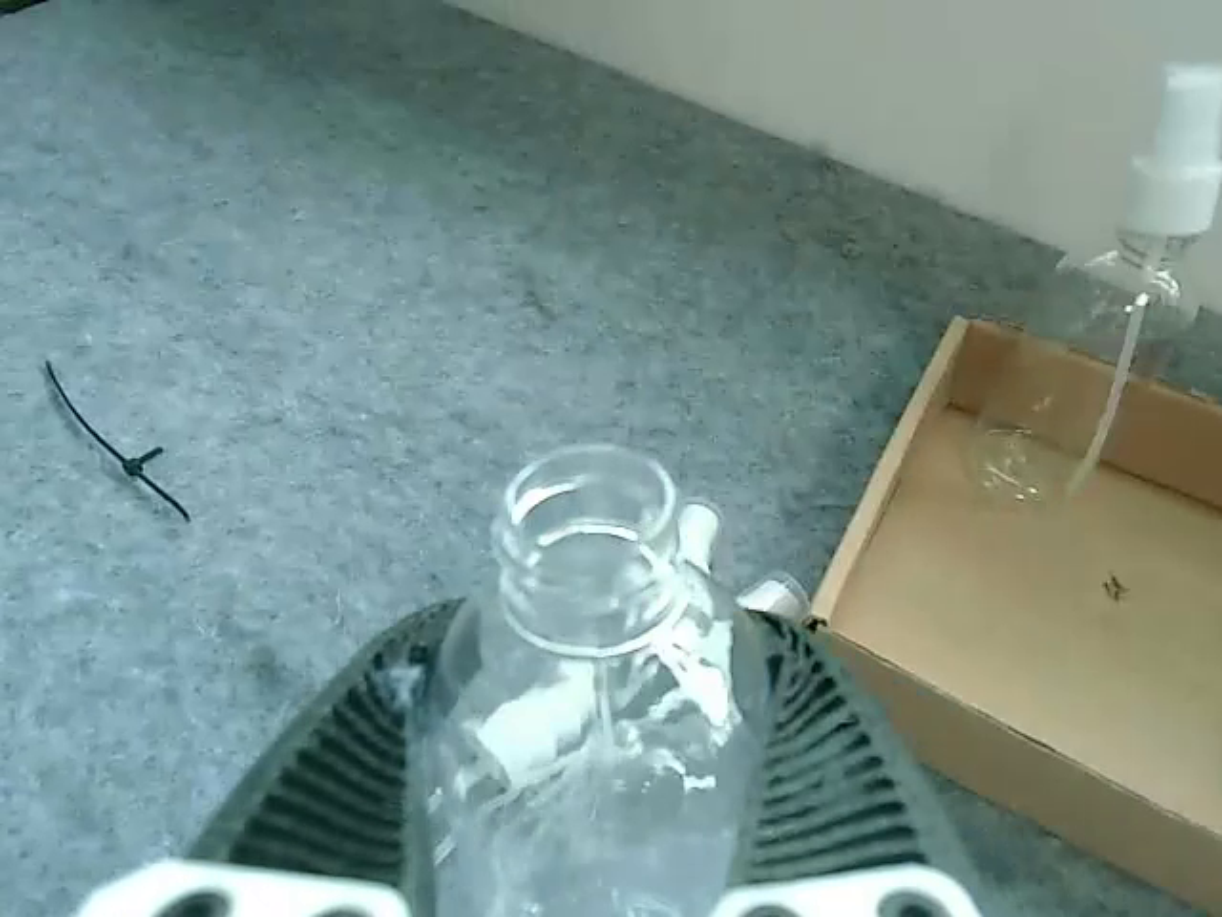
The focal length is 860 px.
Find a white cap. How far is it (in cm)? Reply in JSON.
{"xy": [1177, 176], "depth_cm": 22.6}
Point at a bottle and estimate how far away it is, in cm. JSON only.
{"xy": [1117, 306], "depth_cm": 25.5}
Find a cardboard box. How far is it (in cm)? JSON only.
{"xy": [1037, 644], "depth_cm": 27.3}
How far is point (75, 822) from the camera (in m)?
0.23
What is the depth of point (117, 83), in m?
0.49
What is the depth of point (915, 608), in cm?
28.0
